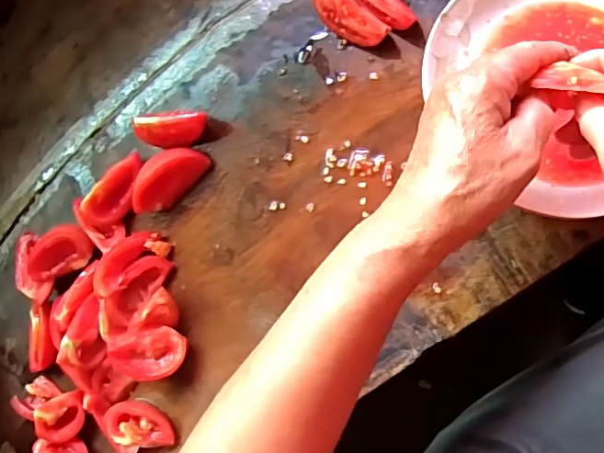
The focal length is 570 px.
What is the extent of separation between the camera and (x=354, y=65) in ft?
1.324

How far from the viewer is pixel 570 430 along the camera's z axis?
11.91 inches

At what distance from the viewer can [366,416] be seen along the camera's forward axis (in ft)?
3.221

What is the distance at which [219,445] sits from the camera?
0.258 meters

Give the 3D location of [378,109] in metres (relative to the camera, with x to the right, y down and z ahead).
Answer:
(0.051, -0.084, 0.398)

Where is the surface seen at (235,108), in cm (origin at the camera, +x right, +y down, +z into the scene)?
(-5.5, -9.2, 43.3)

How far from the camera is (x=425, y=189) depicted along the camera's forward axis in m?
0.256

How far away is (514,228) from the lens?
359mm

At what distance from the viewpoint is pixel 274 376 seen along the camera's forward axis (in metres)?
0.261

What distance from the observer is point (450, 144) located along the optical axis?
0.252 m

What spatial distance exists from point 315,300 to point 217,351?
0.185 m

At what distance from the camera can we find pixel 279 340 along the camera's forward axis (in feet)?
0.885

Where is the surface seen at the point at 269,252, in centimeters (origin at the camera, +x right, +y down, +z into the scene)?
(-2.3, 1.8, 41.3)
